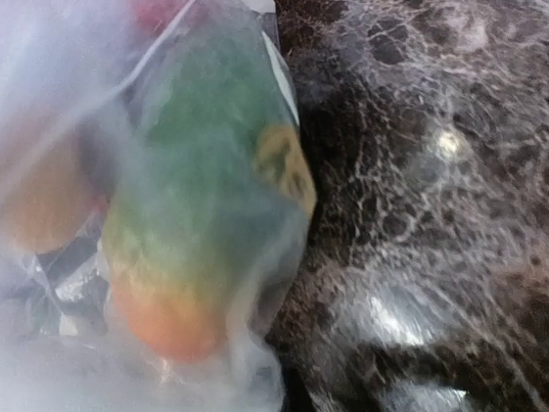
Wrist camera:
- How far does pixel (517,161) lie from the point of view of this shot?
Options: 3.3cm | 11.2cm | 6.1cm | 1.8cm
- 6.1cm
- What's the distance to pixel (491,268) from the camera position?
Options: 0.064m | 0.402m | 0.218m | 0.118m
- 0.064m
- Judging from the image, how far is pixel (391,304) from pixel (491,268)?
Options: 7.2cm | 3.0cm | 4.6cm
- 3.0cm
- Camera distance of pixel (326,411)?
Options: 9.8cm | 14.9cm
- 9.8cm
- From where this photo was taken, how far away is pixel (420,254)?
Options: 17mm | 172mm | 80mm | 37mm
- 80mm
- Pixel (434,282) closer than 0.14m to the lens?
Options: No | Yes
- Yes
